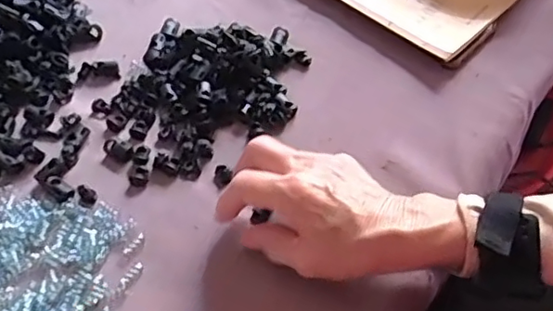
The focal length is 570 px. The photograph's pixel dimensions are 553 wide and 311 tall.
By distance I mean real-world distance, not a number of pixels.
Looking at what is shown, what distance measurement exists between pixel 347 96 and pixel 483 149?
120 mm

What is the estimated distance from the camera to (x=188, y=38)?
497 millimetres

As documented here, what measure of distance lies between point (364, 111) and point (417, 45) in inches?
3.24

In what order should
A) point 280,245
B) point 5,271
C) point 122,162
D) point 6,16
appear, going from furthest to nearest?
1. point 6,16
2. point 122,162
3. point 5,271
4. point 280,245

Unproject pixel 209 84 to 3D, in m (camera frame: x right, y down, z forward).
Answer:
(-0.052, -0.058, 0.473)

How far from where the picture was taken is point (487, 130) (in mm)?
440

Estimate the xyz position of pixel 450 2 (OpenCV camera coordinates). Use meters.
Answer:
(0.164, -0.145, 0.515)

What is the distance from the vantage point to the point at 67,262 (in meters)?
0.41

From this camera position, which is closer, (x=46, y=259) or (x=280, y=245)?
(x=280, y=245)

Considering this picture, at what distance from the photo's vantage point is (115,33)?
1.740 ft

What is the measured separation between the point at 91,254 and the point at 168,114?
4.69 inches

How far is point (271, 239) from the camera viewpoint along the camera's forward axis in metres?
0.38

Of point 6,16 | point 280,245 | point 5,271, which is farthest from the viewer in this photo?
point 6,16

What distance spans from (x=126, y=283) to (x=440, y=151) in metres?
0.24

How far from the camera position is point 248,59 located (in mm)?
473

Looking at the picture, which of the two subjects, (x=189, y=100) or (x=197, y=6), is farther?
(x=197, y=6)

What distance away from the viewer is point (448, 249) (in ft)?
1.11

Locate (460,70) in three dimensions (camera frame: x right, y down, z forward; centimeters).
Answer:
(16.1, -7.4, 48.1)

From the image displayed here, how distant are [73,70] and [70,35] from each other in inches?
1.42

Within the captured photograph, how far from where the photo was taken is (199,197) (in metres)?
0.43

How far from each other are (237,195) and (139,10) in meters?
0.26

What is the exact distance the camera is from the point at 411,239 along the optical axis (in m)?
0.34
